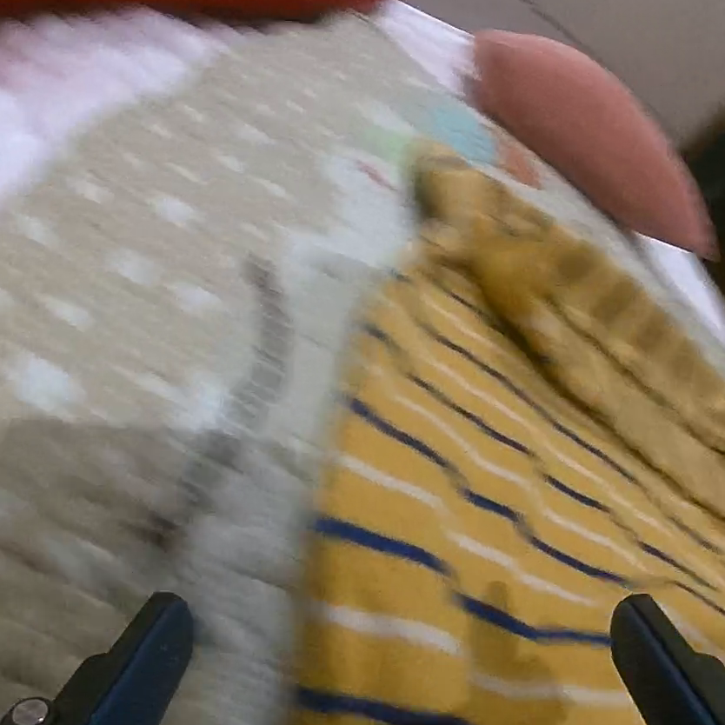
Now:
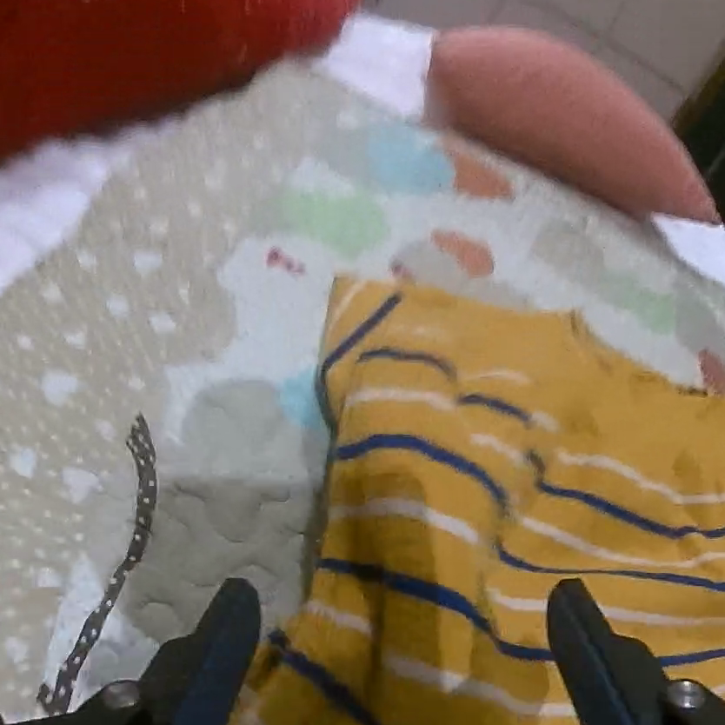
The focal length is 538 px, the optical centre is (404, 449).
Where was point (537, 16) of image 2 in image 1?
[556, 37]
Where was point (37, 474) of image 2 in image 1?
[153, 283]
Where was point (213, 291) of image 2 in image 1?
[318, 178]
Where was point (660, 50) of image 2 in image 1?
[664, 95]
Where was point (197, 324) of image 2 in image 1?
[306, 200]
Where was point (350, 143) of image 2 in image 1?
[415, 100]
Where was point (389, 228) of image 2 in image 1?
hidden
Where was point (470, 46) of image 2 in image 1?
[528, 45]
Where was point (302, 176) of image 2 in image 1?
[381, 115]
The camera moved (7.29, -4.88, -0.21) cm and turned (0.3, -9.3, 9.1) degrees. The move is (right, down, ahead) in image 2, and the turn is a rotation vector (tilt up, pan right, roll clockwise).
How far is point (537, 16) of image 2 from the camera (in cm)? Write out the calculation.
Same point in image 1: (556, 37)
Lens distortion: too large to triangulate
Depth by eye ~ 145.7 cm
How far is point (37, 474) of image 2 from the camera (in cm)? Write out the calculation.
Same point in image 1: (153, 283)
Lens distortion: too large to triangulate
Depth by eye ~ 16.3 cm
